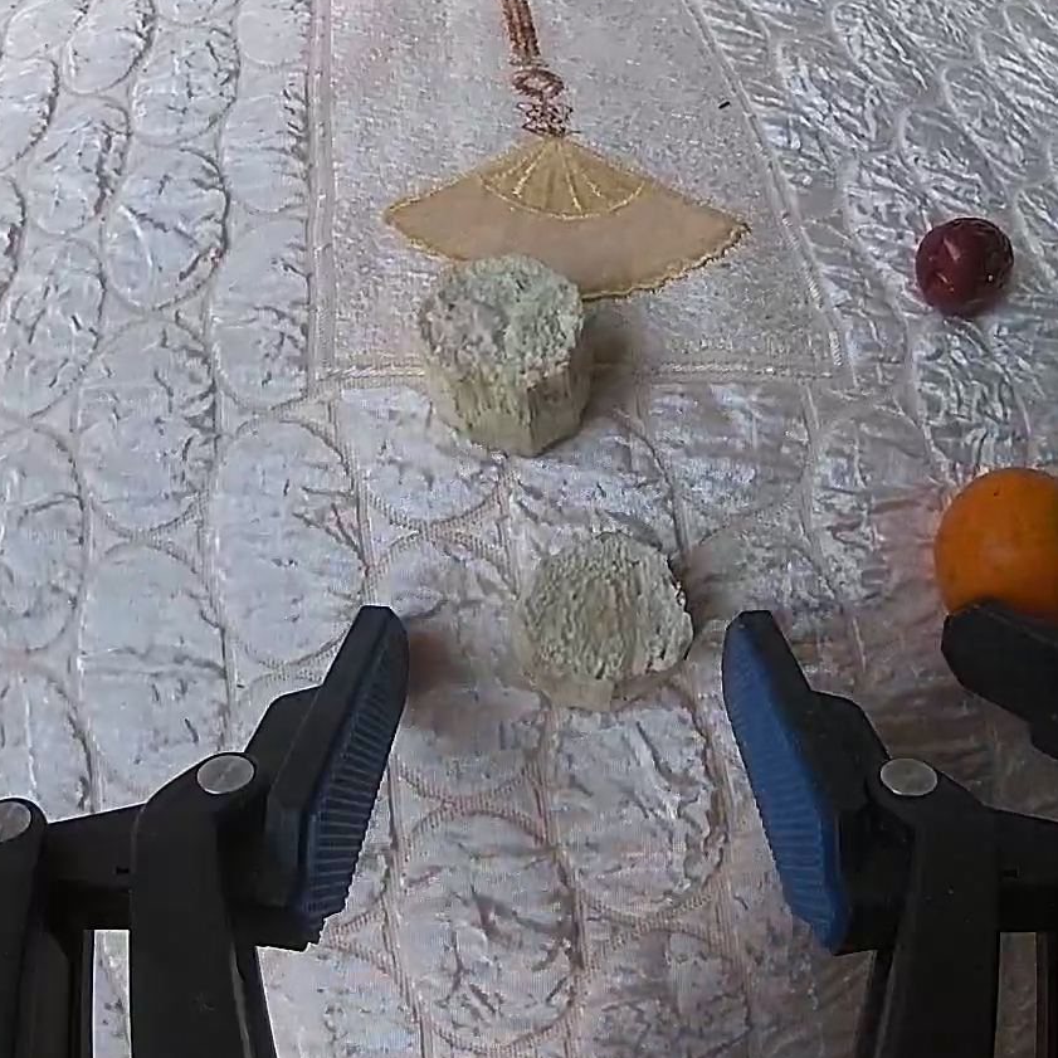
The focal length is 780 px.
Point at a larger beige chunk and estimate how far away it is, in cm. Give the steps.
Location: (506, 355)
Opposite edges: (491, 259), (523, 455)
Apparent size = √((523 - 491)² + (455 - 259)²) = 199 px
Actual size ≈ 3.5 cm
Depth = focal length × actual size / apparent size = 780 × 3.5 / 199 = 13.7 cm
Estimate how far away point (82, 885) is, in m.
0.062
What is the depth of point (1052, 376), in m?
0.161
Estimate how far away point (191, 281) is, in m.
0.147
